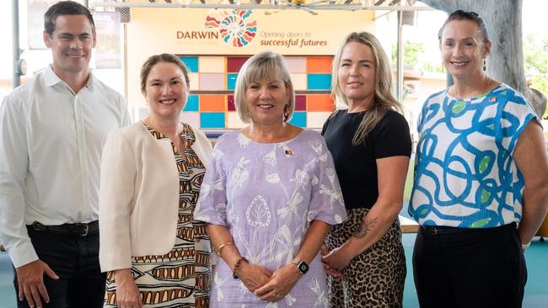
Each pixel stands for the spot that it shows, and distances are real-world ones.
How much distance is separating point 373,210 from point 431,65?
62.5 feet

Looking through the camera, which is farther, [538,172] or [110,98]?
[110,98]

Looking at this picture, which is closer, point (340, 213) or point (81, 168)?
point (340, 213)

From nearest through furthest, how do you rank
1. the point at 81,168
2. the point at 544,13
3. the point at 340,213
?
the point at 340,213
the point at 81,168
the point at 544,13

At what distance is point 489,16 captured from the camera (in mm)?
3643

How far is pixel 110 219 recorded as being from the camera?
2.27 metres

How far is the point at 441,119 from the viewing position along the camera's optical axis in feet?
8.34

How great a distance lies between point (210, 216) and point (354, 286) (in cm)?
65

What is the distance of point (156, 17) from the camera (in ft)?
49.3

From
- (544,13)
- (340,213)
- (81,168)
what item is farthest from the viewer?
(544,13)

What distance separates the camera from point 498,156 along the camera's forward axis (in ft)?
7.88

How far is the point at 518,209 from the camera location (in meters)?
2.45

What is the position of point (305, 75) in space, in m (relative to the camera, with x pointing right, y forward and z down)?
(0.83, 15.71, -2.06)

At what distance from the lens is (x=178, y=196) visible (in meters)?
2.35

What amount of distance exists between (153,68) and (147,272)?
2.68ft

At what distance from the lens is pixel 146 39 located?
15.0 meters

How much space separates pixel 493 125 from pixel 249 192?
3.33ft

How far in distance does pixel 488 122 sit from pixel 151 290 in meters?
1.48

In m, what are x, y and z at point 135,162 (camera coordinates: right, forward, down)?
(-0.53, 2.31, 0.03)

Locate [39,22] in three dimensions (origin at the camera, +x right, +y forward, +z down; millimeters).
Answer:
(-3079, 7875, -1730)

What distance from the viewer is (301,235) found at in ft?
7.38

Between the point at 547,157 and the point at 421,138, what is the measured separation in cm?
51

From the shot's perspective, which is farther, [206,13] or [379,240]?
[206,13]
